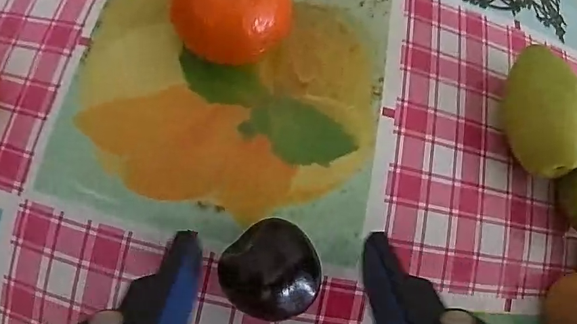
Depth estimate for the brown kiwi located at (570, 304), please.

12 cm.

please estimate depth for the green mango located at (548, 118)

13 cm.

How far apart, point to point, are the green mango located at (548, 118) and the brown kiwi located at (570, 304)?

7 cm.

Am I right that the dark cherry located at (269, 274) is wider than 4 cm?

No.

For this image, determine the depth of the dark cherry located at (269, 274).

11 cm.

